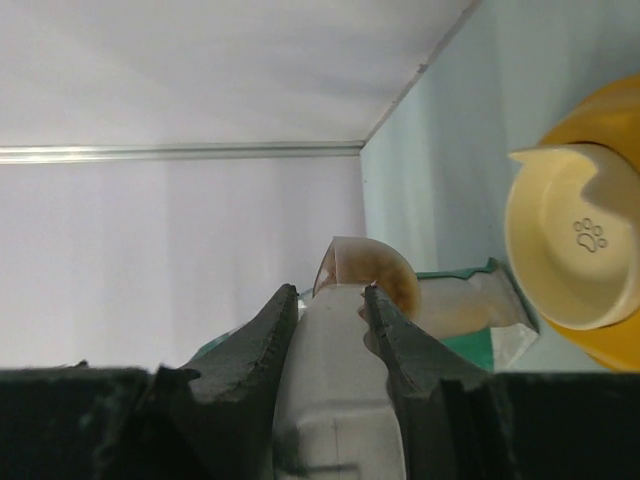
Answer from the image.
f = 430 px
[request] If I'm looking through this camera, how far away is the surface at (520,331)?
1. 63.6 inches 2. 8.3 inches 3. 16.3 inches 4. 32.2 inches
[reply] 3.
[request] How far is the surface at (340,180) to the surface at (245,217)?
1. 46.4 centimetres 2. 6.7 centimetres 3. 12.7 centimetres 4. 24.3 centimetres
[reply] 4.
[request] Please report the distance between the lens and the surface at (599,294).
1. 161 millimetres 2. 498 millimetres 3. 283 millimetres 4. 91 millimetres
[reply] 3.
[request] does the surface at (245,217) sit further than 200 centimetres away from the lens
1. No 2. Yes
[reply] 1.
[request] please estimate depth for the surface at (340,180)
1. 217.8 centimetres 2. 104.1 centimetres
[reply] 2.
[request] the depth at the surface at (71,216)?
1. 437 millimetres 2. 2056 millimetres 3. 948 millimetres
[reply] 3.
